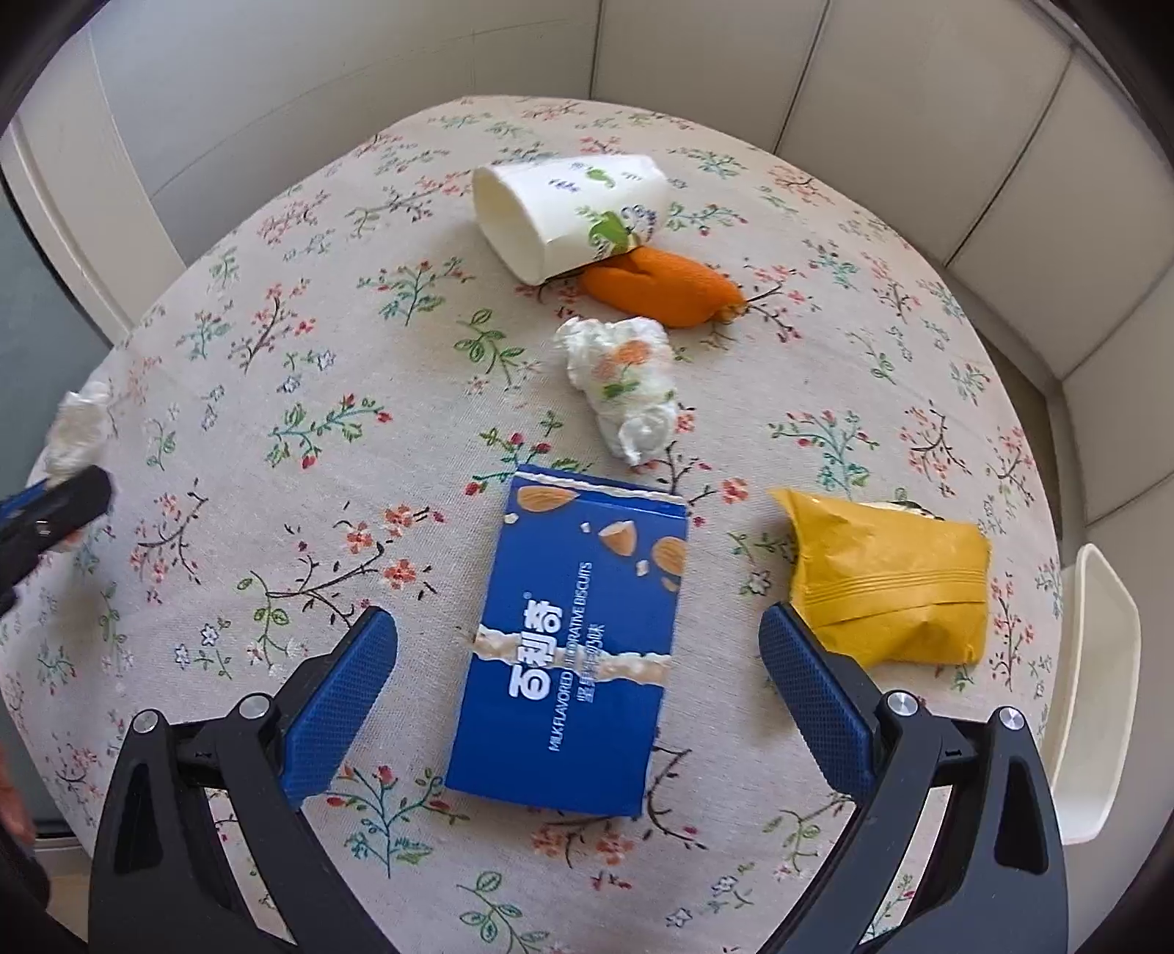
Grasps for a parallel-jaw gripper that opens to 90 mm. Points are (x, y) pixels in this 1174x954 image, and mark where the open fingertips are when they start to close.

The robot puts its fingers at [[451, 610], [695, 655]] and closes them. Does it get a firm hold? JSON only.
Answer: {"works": true}

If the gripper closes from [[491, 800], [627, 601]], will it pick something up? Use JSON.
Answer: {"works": false, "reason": "finger_hits_object"}

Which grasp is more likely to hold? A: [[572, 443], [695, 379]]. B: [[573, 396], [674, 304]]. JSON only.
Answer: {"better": "A", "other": "slips"}

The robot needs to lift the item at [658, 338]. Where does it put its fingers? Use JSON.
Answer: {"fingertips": [[564, 447], [677, 339]]}

